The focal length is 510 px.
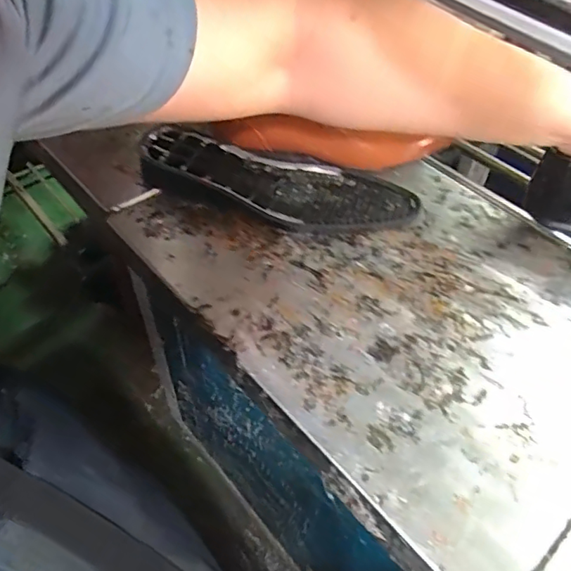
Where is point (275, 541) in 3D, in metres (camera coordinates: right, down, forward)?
(-0.018, 0.448, 0.896)

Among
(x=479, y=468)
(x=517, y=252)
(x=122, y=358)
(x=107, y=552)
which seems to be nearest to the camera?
(x=479, y=468)

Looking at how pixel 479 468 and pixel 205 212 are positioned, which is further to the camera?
pixel 205 212

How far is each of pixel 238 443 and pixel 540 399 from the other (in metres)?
0.500

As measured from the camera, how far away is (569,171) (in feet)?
1.405

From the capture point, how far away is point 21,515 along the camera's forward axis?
0.388m

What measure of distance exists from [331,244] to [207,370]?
1.014ft

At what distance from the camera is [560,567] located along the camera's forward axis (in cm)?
28.9

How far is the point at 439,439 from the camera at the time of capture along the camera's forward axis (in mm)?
341

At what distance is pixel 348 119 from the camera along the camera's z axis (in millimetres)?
377

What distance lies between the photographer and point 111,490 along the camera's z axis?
445 mm

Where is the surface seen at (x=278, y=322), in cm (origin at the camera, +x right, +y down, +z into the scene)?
(-0.6, 2.9, 40.1)

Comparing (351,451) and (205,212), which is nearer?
(351,451)

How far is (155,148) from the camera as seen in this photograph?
1.628 feet

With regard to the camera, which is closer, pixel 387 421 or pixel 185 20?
pixel 185 20

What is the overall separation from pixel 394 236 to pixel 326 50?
18.4 centimetres

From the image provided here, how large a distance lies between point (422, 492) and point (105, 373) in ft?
3.173

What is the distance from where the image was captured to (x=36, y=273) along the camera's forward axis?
1367 mm

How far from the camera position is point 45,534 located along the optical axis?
38.9 centimetres

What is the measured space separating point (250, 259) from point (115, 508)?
0.240 metres

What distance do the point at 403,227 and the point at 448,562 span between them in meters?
0.277

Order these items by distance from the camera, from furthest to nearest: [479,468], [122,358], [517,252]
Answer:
[122,358] → [517,252] → [479,468]

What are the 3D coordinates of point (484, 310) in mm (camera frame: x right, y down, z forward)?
(161, 20, 414)
